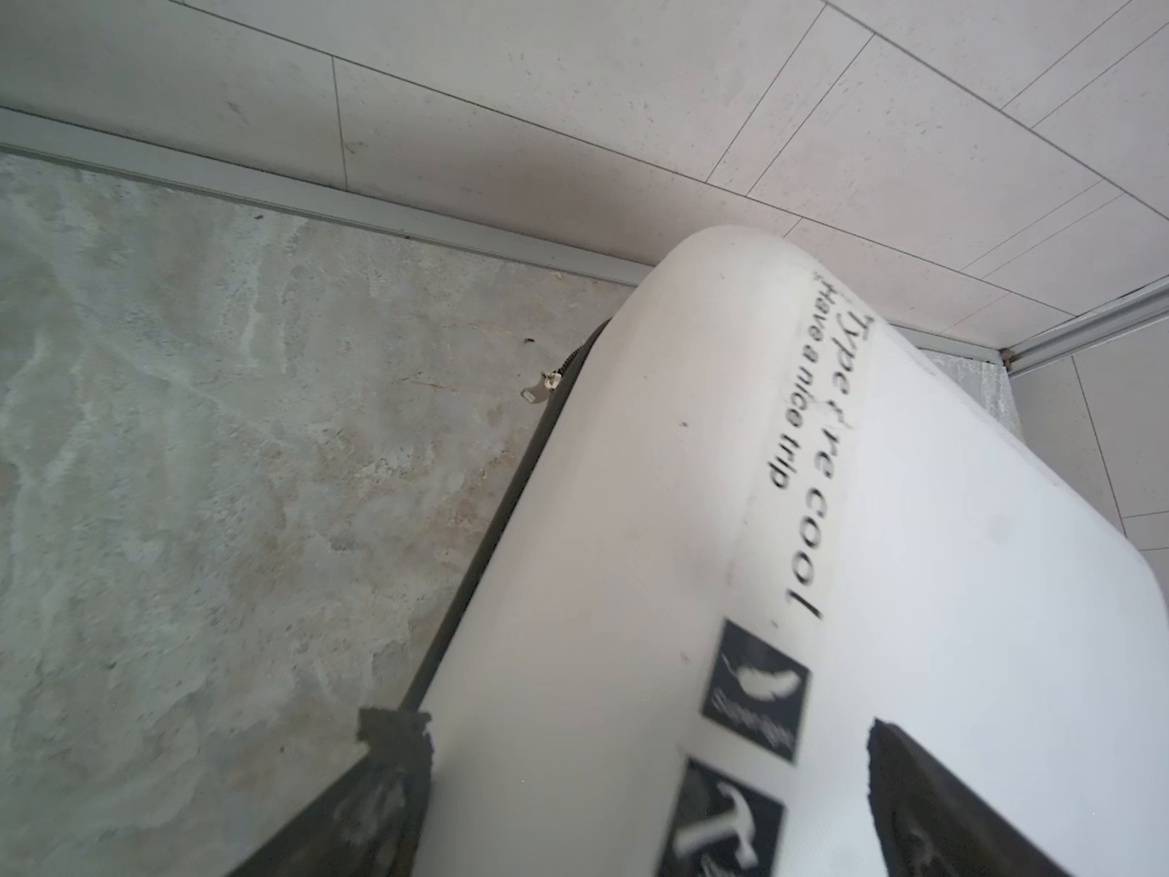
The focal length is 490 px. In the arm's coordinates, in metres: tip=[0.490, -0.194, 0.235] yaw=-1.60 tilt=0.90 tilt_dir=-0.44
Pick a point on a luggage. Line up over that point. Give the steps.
Luggage: pixel (920, 607)
Where the gripper would land: (638, 743)
Gap right in the picture ≈ 0.092 m
Gap up in the picture ≈ 0.027 m
Picture right, in the arm's axes = (cos(yaw), sin(yaw)) = (cos(-1.60), sin(-1.60)) = (-0.029, -1.000)
Picture up, in the arm's axes = (-sin(yaw), cos(yaw)) = (1.000, -0.029)
Move = gap right * picture right + gap up * picture up = 0.092 * (-0.029, -1.000) + 0.027 * (1.000, -0.029) = (0.024, -0.093) m
Goal = tip + move = (0.490, -0.194) + (0.024, -0.093) = (0.514, -0.287) m
Distance to move = sqrt(0.024^2 + (-0.093)^2) = 0.096 m
Lined up before the move (within 0.02 m)? 0.096 >= 0.02, so no
